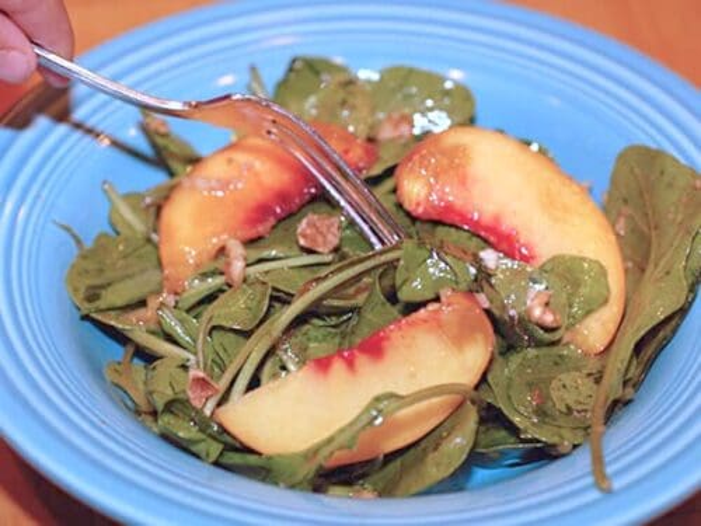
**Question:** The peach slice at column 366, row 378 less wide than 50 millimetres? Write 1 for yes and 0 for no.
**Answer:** 1

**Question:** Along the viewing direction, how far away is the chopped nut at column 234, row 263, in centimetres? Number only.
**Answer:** 47.3

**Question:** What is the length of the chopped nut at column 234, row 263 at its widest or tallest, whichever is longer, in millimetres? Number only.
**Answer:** 13

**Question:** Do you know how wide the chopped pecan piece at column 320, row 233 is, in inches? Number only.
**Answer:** 0.4

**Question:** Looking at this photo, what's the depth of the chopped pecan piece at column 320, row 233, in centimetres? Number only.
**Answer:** 48.0

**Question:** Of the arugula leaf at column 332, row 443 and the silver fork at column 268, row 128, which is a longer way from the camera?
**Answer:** silver fork

